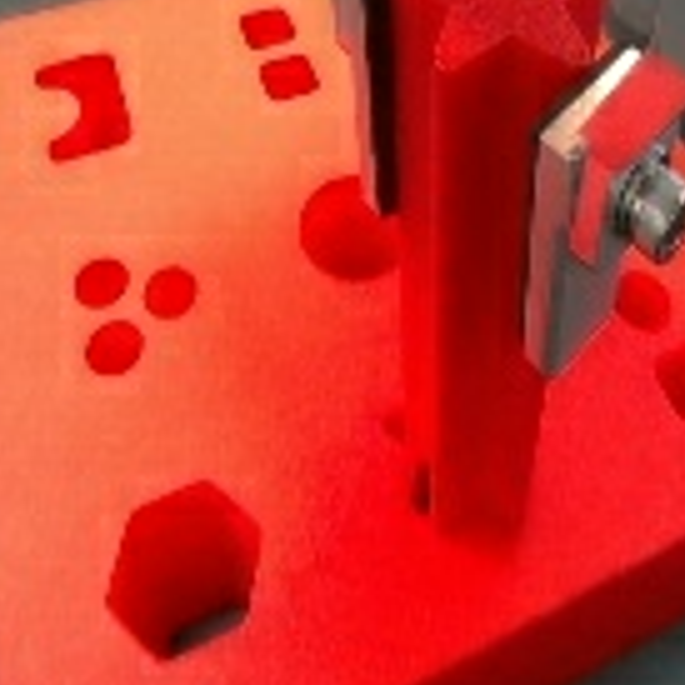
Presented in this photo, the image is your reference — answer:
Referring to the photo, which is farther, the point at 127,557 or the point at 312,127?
the point at 312,127

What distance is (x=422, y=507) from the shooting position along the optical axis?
0.19 meters

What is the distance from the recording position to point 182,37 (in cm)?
29.4

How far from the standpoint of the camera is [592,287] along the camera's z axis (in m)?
0.13

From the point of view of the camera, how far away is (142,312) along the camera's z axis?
0.748 feet

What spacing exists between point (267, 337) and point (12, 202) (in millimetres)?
89

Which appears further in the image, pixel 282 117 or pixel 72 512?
pixel 282 117

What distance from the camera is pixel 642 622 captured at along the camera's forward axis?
208 mm

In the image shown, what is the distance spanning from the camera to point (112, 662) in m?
0.18

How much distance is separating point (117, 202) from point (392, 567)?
0.415ft

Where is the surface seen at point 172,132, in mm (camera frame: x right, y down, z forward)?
(-55, -51, 268)

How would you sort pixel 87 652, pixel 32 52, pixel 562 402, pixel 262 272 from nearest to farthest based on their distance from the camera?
pixel 87 652 < pixel 562 402 < pixel 262 272 < pixel 32 52

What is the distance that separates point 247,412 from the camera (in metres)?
0.21

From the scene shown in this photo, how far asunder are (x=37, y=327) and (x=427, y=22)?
0.476 ft

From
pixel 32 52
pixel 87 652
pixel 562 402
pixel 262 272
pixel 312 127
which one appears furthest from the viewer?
pixel 32 52

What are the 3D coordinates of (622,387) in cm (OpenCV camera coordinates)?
(7.8, 0.9, 20.9)

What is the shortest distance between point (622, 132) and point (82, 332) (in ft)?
0.54

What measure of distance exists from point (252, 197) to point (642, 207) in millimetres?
162

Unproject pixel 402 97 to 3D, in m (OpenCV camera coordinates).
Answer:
(0.011, -0.032, 0.137)

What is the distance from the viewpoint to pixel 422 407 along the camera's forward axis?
17.9 centimetres

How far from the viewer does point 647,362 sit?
21.3 centimetres

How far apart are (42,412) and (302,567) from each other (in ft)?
0.25

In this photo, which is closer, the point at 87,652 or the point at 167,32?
the point at 87,652
